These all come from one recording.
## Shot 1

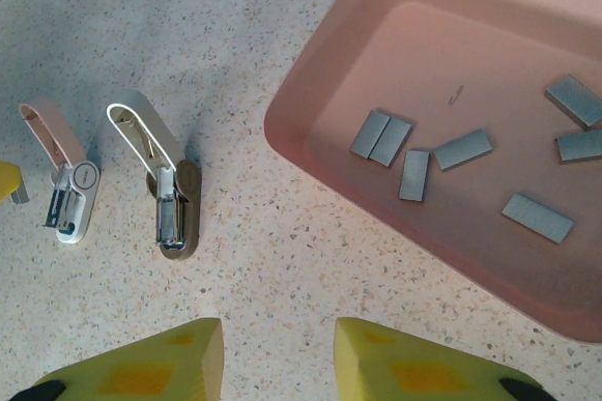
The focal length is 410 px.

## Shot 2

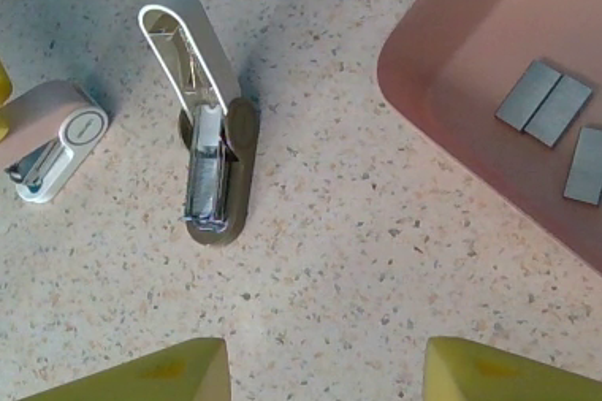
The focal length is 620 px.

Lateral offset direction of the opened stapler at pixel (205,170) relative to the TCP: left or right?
left
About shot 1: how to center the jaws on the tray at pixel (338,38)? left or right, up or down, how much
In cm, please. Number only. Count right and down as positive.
4, -5
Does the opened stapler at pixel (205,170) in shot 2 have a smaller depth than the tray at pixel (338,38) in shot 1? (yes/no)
No
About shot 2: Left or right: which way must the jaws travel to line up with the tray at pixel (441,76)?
right
